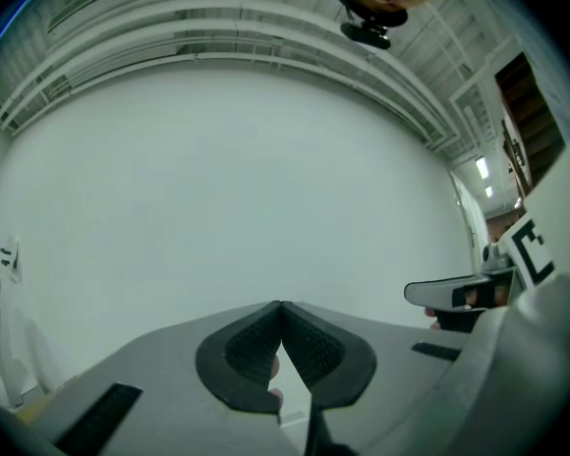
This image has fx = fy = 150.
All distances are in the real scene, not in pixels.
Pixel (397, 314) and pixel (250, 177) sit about 88.4 cm from each other.
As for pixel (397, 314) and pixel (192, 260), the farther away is pixel (397, 314).
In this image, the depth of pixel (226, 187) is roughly 49.1 cm.
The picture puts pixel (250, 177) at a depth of 52.7 cm.
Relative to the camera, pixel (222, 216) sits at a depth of 45.9 cm.
